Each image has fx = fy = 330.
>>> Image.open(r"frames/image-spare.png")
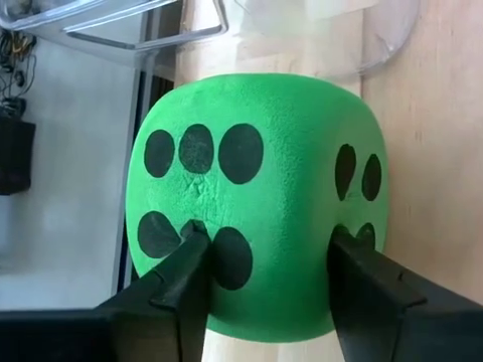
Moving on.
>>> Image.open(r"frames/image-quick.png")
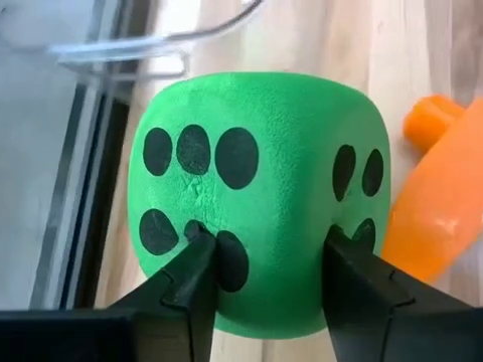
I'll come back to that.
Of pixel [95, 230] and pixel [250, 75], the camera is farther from pixel [95, 230].
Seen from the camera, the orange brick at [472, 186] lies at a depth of 5.2 in.
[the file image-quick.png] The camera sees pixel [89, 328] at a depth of 1.4 in.
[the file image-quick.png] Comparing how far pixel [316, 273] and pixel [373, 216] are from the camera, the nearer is pixel [316, 273].
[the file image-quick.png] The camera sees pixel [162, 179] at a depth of 4.1 in.
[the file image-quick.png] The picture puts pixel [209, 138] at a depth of 3.7 in.
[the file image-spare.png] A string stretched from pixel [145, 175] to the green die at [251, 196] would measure 1.6 in.
